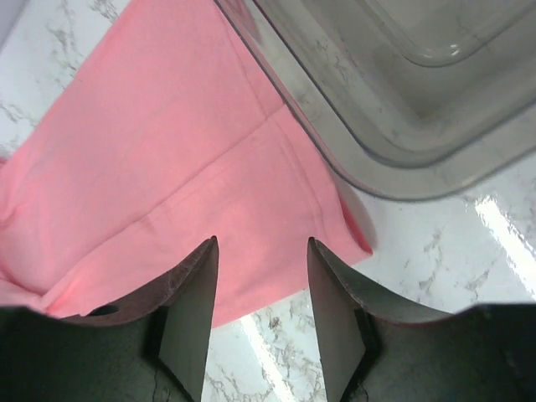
how much do we shift the wrist sideways to center the fingers on the pink cloth at 170,146
Measure in centimeters. Tell me briefly.

Something like 8.8 cm to the left.

How far in the gripper's pointing direction does the pink cloth at 170,146 lie beyond the fingertips (centimeters)? Tell me briefly.

Still 16.0 cm.

